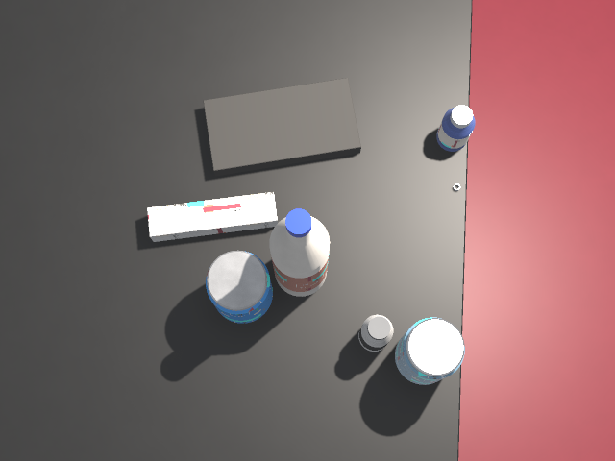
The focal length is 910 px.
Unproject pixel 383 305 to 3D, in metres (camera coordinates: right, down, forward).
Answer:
(0.110, 0.109, 1.306)

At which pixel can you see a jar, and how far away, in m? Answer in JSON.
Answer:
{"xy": [430, 351], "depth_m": 1.153}

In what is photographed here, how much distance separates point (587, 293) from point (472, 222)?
1.037 ft

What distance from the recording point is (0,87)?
1.383m

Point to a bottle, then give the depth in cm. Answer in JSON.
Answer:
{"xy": [455, 128], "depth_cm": 128.5}

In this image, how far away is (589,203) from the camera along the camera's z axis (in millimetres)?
2189

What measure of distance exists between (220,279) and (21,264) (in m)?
0.328

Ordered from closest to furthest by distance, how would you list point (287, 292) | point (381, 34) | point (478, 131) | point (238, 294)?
point (238, 294) < point (287, 292) < point (381, 34) < point (478, 131)

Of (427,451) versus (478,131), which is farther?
(478,131)

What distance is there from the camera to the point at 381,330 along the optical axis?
119.8cm

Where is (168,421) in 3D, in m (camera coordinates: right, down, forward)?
(-0.194, 0.267, 1.270)

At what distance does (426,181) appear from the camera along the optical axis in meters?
1.349

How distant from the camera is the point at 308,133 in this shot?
133.6cm

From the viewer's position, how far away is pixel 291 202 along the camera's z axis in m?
1.342

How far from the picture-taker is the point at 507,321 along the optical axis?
212.4cm

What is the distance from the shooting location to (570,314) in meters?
2.127

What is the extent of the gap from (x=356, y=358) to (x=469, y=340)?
0.883 meters

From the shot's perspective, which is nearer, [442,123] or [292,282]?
[292,282]

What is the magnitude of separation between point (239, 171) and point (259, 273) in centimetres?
21.2
